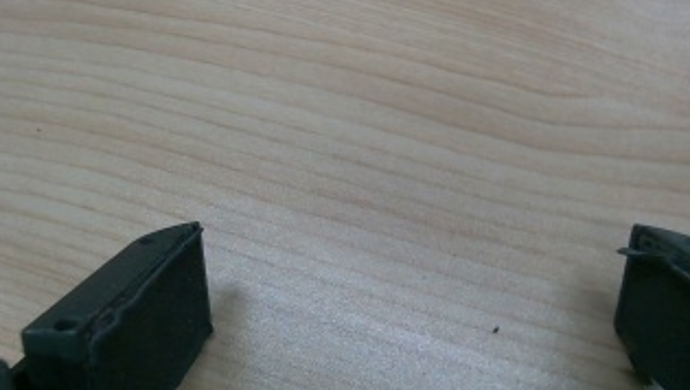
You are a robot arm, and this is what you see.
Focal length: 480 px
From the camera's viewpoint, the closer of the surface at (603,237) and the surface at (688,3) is the surface at (603,237).
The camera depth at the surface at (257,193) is 115mm.
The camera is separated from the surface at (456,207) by 110mm.
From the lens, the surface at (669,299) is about 69mm away.
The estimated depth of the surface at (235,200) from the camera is 114mm.
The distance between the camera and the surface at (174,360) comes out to 74mm.
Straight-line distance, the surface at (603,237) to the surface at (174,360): 92mm.
